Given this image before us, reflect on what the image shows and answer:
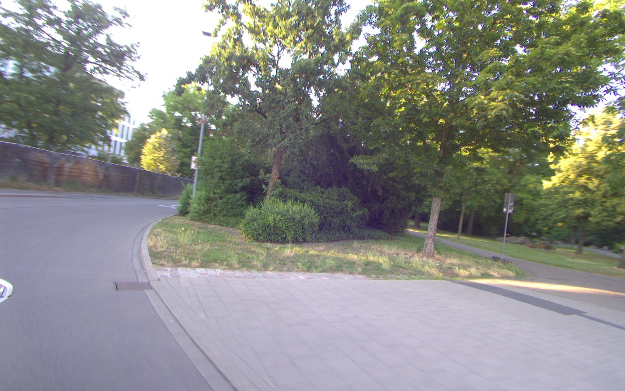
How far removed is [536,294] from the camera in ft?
26.4

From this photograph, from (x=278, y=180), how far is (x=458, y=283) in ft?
29.5

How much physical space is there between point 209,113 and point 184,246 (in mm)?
4945

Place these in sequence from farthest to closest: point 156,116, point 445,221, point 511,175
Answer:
point 156,116, point 511,175, point 445,221

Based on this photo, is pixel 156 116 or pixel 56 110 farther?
pixel 156 116

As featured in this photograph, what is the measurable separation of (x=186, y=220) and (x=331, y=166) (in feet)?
25.7

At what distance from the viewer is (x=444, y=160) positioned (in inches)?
463

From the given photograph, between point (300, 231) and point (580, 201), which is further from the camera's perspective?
point (580, 201)

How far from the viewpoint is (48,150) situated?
2152 cm

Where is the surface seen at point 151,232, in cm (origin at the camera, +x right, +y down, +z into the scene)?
(-494, 81, 977)

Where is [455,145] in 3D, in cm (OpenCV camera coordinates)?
(484, -194, 1099)

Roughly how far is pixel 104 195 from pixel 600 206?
3985 centimetres

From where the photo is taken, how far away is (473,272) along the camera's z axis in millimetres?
9996

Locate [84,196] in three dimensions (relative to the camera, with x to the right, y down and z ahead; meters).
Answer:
(-15.21, -0.47, 21.25)

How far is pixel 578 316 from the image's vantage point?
6.29 meters

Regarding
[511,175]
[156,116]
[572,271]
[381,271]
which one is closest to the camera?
[381,271]

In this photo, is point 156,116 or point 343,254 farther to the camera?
point 156,116

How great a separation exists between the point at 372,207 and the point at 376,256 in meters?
7.58

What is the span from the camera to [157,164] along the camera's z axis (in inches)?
1400

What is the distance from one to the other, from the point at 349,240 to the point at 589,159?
31047 mm

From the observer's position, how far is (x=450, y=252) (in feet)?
49.2

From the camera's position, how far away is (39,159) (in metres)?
19.0

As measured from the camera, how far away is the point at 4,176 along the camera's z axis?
55.5 feet
